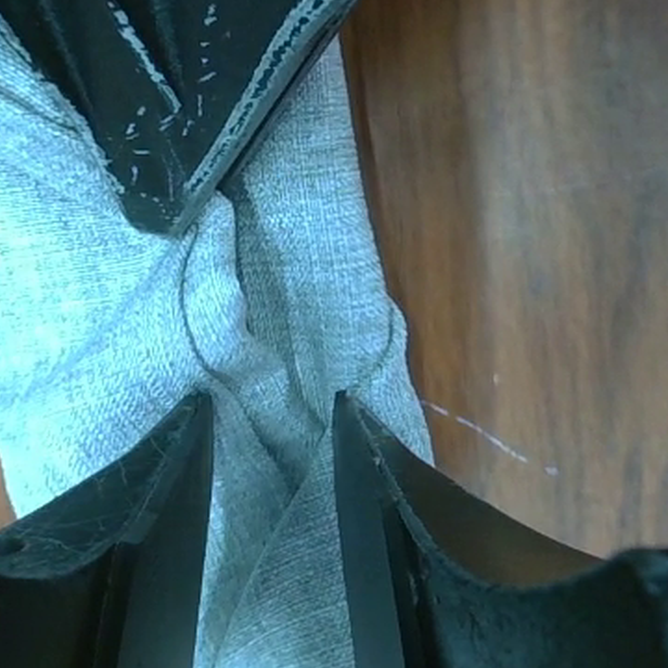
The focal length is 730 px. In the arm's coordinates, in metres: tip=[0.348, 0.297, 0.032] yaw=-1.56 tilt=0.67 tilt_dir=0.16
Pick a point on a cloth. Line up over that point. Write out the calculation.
Cloth: pixel (95, 321)
Where the gripper would land: (272, 404)
Offset right in the picture ~ -0.038 m
Offset up in the picture ~ 0.017 m
Picture right, in the arm's axes = (cos(yaw), sin(yaw)) = (cos(-1.56), sin(-1.56)) = (0.011, -1.000)
Picture up, in the arm's axes = (-sin(yaw), cos(yaw)) = (1.000, 0.011)
Move = offset right * picture right + offset up * picture up = -0.038 * (0.011, -1.000) + 0.017 * (1.000, 0.011) = (0.017, 0.038) m
Goal = tip + move = (0.348, 0.297) + (0.017, 0.038) = (0.365, 0.335) m
Length of the move = sqrt(0.017**2 + 0.038**2) = 0.042 m
Lined up already (within 0.02 m)? 0.042 >= 0.02, so no
